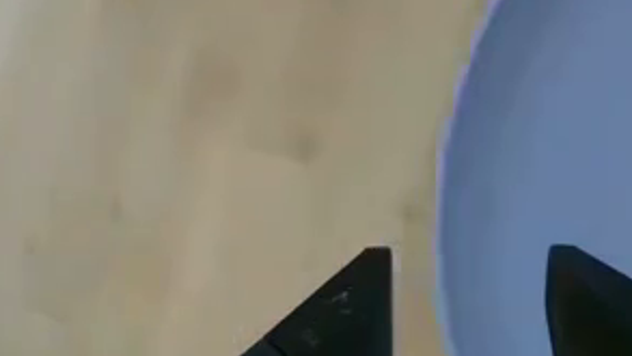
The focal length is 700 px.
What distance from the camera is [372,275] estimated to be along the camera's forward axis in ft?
0.307

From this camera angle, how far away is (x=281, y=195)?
0.292 metres

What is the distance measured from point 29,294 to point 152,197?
3.14 inches

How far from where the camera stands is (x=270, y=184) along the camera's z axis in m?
0.295

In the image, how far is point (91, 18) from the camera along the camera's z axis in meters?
0.355

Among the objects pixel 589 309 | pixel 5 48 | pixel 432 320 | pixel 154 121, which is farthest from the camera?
pixel 5 48

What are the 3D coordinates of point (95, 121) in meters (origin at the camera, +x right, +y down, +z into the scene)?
(-0.101, -0.026, 0.343)

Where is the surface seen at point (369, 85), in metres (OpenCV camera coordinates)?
(0.022, -0.037, 0.280)

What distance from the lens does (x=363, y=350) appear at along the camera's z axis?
2.94 inches

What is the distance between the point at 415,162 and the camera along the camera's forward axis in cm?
26.7

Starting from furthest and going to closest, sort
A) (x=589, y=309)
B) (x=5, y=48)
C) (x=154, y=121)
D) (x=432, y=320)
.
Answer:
(x=5, y=48) > (x=154, y=121) > (x=432, y=320) > (x=589, y=309)

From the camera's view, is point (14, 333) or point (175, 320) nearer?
point (175, 320)

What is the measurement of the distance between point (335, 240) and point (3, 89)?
0.203 m

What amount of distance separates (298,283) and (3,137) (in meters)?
0.182

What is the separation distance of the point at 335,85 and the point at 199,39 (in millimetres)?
73

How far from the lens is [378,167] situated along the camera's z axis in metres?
0.274

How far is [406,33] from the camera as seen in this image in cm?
27.7

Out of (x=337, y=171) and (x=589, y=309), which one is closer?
(x=589, y=309)

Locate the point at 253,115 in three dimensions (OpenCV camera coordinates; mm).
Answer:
(-25, -27, 304)

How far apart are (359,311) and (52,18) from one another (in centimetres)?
33.0

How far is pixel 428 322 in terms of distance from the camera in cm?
25.6

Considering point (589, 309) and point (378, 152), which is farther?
point (378, 152)

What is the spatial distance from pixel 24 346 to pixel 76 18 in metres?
0.158
